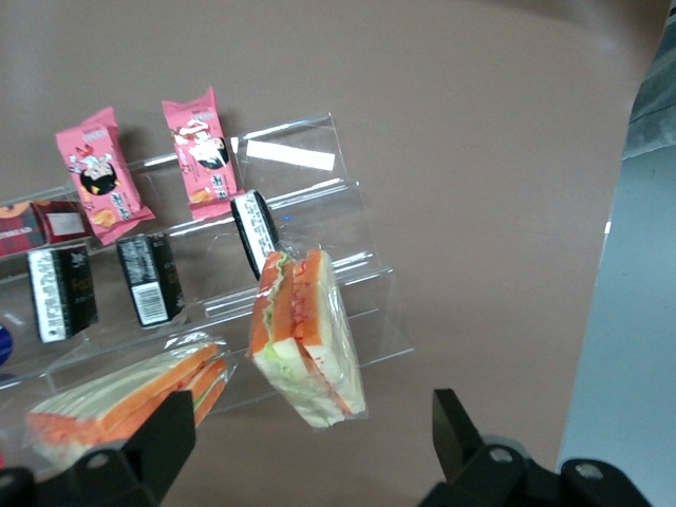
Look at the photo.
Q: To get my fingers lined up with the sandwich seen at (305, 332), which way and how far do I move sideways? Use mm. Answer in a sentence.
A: The lateral shift required before the jaws line up with the sandwich seen at (305, 332) is 12 mm left.
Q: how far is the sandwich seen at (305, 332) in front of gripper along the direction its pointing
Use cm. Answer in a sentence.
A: Moving straight along its axis, the tool tip reaches the level of the sandwich seen at (305, 332) after 7.9 cm.
